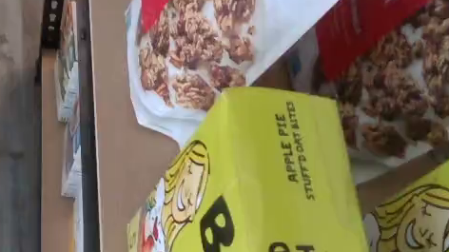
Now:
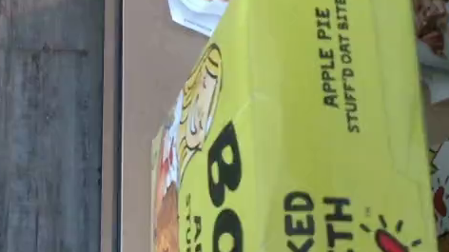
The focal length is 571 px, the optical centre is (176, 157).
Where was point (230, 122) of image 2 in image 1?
[221, 196]
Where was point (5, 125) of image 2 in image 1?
out of view
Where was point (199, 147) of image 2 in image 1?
[189, 220]
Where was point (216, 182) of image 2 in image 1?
[211, 242]
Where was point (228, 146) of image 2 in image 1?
[221, 214]
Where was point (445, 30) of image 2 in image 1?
[356, 128]
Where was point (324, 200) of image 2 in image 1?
[296, 247]
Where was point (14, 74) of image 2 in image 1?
out of view
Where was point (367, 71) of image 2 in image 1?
[314, 157]
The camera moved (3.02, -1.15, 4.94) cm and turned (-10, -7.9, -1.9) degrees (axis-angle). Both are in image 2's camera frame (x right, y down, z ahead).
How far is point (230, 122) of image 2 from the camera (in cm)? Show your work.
Same point in image 1: (221, 196)
Lens distortion: small
With the camera's turn undone = (221, 196) rotated by (10, 7.9, 1.9) degrees = (302, 99)
Disparity in x = 302 - 230 = 72 px
Pixels from centre = 302 - 176 = 126 px
Depth = (focal length * move right - pixels from centre * move ahead) / disparity = (571 * 3.02 - 126 * 4.94) / 72 = (1724.42 - 622.44) / 72 = 1101.98 / 72 = 15.3 cm
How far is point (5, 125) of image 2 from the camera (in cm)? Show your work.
Same point in image 1: out of view, so can't triangulate
Depth by eye: about 103.6 cm
